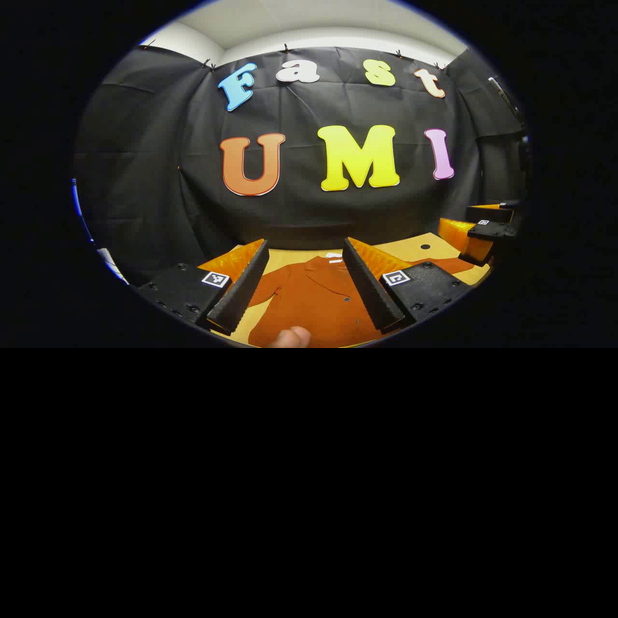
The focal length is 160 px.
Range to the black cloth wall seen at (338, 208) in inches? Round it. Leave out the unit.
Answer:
25
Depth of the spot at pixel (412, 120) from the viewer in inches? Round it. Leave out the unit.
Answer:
23
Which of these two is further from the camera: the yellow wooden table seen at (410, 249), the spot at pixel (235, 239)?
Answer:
spot at pixel (235, 239)
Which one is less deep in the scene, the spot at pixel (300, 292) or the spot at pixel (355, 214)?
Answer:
spot at pixel (300, 292)
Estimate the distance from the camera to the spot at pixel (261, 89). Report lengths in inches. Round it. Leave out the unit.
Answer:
25
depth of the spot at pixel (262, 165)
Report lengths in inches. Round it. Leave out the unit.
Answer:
25
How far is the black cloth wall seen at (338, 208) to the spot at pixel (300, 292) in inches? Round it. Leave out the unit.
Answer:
16
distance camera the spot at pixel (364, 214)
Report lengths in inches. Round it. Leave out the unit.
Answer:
25
